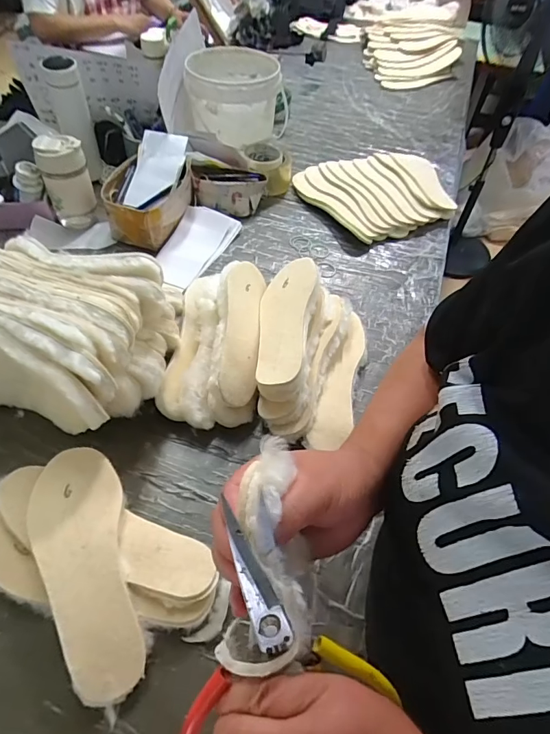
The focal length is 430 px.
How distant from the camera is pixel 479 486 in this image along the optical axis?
231 mm

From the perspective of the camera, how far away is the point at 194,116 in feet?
3.060

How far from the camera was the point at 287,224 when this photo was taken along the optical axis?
3.058 ft

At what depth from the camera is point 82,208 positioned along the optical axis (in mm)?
855

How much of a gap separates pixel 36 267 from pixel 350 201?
657mm

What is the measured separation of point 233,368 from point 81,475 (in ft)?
0.737

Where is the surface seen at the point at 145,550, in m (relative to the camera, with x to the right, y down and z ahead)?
(-0.141, 0.201, 0.476)

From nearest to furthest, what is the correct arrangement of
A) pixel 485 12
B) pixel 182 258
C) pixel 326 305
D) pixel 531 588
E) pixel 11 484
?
pixel 531 588 < pixel 11 484 < pixel 326 305 < pixel 182 258 < pixel 485 12

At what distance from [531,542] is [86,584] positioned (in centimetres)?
40.1

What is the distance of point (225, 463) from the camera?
0.580 metres

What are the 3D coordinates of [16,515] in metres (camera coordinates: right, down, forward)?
(-0.291, 0.167, 0.489)

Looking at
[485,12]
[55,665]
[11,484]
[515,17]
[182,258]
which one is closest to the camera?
[55,665]

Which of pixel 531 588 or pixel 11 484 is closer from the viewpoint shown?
pixel 531 588

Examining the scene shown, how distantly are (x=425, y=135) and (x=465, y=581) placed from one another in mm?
1263

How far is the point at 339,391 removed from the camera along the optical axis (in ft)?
2.109

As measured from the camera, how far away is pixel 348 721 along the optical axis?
0.210 metres

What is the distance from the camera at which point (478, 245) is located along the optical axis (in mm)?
2136

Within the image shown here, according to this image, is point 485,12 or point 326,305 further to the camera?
point 485,12

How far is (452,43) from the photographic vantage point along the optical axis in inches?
56.42

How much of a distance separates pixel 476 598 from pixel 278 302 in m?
0.511

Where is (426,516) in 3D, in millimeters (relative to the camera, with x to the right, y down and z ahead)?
(90, 89, 259)

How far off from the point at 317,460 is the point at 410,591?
0.315 ft

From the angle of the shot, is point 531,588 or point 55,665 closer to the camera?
point 531,588
